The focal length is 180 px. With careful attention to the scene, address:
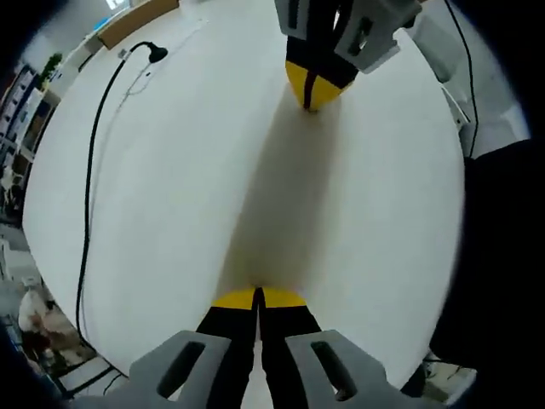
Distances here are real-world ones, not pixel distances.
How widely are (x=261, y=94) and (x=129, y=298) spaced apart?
27.9cm

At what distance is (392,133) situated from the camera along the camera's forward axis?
16.9 cm

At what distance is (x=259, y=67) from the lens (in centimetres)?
18.3

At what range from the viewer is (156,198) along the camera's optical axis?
0.16 meters

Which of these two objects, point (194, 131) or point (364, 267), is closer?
point (364, 267)

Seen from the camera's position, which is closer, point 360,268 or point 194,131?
point 360,268

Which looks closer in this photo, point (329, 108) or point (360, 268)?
point (360, 268)

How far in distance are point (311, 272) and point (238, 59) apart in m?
0.28

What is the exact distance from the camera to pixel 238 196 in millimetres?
158

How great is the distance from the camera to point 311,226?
0.15 m

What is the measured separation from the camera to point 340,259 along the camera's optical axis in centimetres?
14.9

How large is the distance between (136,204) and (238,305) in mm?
156

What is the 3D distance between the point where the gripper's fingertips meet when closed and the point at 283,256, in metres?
0.03

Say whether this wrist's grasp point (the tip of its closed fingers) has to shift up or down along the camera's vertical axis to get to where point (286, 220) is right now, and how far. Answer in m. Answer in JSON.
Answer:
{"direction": "up", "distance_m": 0.039}

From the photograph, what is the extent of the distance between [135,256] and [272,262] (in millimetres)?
144

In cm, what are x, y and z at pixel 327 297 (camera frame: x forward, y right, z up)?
(14.4, 5.5, -8.3)

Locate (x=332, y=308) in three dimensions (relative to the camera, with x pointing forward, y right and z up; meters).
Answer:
(0.142, 0.061, -0.094)

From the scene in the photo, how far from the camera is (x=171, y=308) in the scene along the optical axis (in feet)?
0.47

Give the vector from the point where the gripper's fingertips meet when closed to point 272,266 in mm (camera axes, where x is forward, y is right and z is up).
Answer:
(24, 7, 0)

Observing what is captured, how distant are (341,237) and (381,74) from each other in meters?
0.27

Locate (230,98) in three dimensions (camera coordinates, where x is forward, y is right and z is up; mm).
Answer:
(175, -42, 123)

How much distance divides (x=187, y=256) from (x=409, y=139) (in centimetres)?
29.2

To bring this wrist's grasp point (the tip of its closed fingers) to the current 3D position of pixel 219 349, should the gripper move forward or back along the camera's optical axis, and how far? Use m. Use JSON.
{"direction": "back", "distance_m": 0.077}

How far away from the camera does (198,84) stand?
179 millimetres

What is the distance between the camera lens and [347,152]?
0.16 metres
